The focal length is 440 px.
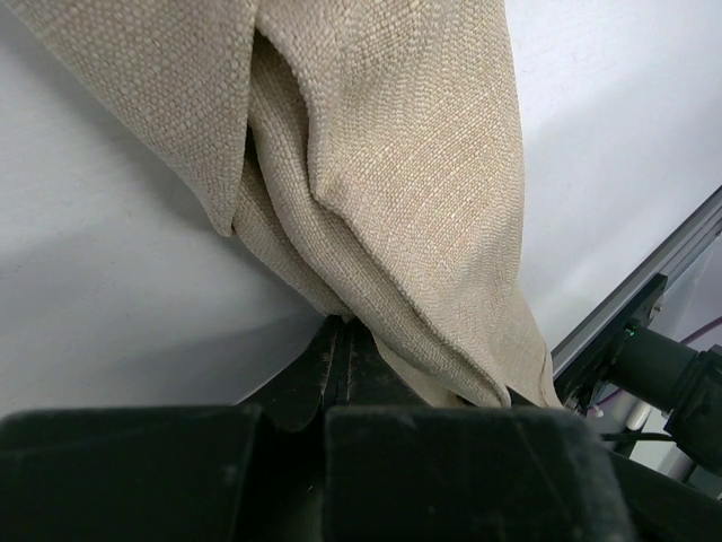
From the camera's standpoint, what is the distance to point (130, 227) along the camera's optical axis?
94mm

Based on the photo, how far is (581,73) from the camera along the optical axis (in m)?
0.191

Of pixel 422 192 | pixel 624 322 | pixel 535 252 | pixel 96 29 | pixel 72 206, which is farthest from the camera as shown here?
pixel 624 322

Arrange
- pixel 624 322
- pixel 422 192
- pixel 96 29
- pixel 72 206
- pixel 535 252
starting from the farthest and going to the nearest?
pixel 624 322, pixel 535 252, pixel 422 192, pixel 72 206, pixel 96 29

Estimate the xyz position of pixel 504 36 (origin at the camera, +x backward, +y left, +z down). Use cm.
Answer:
(-11.6, -3.7, -6.4)

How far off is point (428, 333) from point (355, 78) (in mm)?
66

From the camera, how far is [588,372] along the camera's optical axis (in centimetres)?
38.6

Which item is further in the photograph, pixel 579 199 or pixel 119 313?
pixel 579 199

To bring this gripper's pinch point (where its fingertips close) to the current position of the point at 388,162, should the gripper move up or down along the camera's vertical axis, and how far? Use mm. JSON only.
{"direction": "up", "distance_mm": 45}

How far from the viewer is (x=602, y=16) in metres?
0.183

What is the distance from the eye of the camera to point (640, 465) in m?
0.119

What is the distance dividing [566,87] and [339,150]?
140mm

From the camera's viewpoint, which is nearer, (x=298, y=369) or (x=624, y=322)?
(x=298, y=369)

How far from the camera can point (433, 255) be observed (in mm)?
123

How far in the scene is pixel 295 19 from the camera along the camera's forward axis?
0.244 ft

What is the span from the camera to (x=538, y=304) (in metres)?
0.270

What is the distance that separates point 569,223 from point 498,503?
24.9cm

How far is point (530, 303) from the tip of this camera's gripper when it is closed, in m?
0.153

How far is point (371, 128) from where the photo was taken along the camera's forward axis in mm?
102

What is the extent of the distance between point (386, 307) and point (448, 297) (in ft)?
0.088

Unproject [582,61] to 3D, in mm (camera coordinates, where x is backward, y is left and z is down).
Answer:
(-188, -94, -93)

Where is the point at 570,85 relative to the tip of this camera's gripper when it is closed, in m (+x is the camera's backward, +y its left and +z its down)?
(-0.039, -0.095, -0.099)

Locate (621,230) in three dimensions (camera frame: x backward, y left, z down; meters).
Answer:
(-0.319, -0.187, -0.034)

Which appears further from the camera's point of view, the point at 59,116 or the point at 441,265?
the point at 441,265

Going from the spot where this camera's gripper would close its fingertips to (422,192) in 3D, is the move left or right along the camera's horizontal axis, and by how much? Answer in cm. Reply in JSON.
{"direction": "right", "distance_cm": 2.1}

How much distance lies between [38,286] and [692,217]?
56.7 cm

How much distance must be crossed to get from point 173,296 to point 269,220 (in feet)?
0.103
